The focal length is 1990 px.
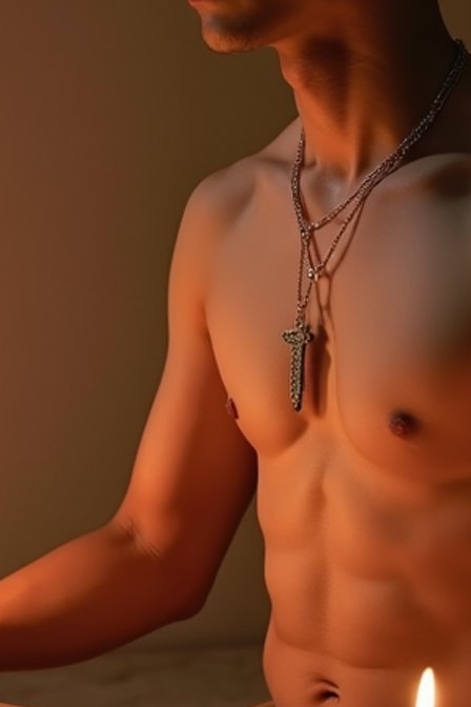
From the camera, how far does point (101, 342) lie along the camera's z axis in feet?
10.4

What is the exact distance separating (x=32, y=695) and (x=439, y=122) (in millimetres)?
1447

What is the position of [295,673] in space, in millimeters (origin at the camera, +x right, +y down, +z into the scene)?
(55, 292, 1839)

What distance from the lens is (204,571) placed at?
2.06 metres

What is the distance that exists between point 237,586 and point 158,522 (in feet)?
4.25

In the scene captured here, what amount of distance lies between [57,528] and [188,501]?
1186 mm

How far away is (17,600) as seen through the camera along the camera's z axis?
1.97m

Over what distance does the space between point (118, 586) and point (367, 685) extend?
34 centimetres

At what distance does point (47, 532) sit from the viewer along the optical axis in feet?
10.4

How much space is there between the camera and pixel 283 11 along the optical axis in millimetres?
1762

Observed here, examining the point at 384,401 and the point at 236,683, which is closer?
the point at 384,401

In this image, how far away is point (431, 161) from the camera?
69.8 inches

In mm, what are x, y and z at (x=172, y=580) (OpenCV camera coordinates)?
(-64, 230, 2044)

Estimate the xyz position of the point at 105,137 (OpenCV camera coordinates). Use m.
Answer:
(-0.21, -0.34, 3.13)

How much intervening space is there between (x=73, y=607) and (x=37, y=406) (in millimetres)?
1193

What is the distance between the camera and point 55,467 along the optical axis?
10.5 feet

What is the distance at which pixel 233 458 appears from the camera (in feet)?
6.70

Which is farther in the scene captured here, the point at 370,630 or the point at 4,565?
the point at 4,565

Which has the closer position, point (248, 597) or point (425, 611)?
point (425, 611)

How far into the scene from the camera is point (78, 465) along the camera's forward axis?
3194 millimetres

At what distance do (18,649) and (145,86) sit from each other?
4.47 ft
